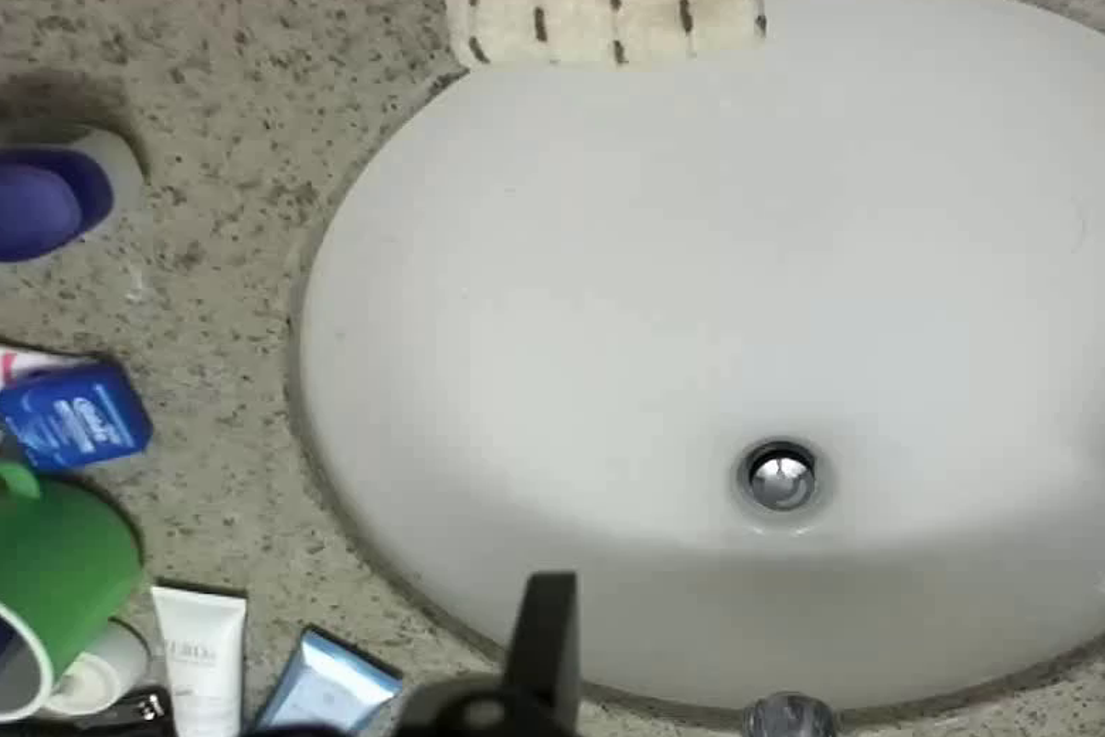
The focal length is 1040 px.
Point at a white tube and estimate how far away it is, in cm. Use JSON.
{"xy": [201, 617], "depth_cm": 52.3}
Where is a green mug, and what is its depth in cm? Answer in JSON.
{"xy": [31, 550], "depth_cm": 45.0}
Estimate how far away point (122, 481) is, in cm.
49.3
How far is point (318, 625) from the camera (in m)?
0.53
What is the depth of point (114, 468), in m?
0.49
